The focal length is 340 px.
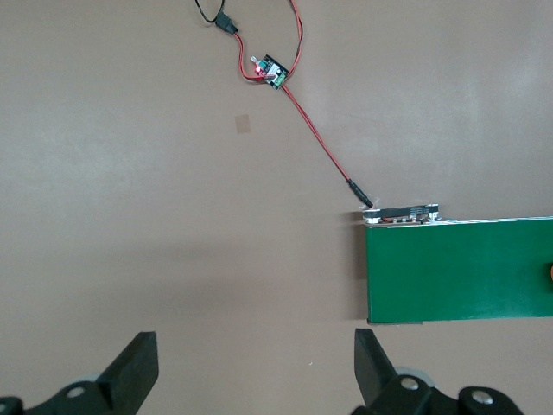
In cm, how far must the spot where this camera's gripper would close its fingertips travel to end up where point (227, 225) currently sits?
42.9

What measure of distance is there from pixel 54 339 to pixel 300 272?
0.48 m

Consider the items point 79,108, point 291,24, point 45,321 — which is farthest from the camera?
point 45,321

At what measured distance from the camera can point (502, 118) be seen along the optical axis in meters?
0.54

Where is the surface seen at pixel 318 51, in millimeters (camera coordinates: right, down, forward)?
(64, -262, 546)

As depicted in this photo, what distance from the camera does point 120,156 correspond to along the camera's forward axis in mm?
584

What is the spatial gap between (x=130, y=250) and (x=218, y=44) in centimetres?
38.8

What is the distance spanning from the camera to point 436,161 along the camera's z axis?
552 millimetres

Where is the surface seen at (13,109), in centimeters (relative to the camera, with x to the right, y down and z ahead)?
(-46.9, -18.0, 58.6)

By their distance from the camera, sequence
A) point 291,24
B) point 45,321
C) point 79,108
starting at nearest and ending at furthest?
point 291,24 < point 79,108 < point 45,321

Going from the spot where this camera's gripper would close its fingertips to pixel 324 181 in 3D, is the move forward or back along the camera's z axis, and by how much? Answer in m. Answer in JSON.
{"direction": "forward", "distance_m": 0.403}

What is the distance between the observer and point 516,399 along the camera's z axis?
580 mm

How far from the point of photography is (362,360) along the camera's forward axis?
0.444 ft

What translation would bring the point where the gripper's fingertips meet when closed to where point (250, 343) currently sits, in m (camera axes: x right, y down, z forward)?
(-0.042, 0.176, 0.437)

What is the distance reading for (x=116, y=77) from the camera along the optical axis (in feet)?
1.87

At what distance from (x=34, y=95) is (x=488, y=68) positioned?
0.77 m

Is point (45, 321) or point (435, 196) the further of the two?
point (45, 321)

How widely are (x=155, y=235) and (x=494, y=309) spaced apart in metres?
0.56

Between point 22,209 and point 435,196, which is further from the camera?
point 22,209

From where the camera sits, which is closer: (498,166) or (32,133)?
(498,166)

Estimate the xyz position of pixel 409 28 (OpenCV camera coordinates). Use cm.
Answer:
(21.0, -29.5, 53.4)

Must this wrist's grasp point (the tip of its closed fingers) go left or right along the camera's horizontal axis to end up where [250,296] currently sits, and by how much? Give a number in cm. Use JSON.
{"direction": "left", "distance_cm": 4.1}

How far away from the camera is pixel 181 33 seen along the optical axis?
0.56 metres

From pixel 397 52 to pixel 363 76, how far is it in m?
0.07

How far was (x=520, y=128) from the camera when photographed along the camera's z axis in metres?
0.54

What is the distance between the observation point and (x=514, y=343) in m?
0.57

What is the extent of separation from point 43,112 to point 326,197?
516 mm
